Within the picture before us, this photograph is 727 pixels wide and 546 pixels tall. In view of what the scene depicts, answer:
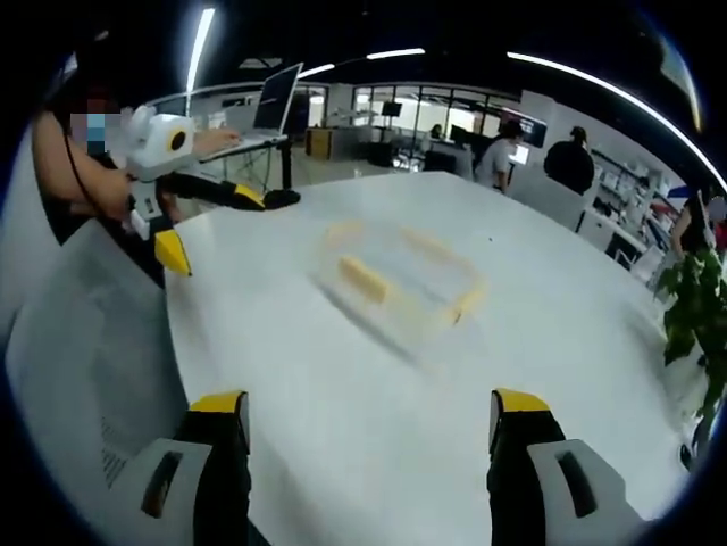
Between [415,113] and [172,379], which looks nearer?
[172,379]

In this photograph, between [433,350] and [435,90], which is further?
[435,90]

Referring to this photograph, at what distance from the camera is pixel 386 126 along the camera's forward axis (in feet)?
15.075

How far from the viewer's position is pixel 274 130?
0.589 m

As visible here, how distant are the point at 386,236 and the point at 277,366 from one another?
0.309 m

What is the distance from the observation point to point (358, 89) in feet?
14.685

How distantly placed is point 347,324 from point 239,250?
238mm

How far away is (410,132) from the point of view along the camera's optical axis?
445.6 cm

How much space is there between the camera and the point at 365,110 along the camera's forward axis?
468.4 cm

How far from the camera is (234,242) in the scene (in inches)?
15.05

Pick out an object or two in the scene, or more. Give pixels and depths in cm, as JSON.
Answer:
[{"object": "container", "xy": [400, 279], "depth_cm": 33.8}]

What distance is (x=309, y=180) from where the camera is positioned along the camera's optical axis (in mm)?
3324

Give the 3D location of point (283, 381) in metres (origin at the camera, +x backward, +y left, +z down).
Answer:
(-0.199, 0.076, 0.095)

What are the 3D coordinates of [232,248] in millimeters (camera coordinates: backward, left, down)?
(-367, 230, -53)

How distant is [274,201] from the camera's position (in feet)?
1.675

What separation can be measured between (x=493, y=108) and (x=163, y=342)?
5558 mm

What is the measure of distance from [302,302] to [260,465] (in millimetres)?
193

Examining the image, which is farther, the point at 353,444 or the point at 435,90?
the point at 435,90
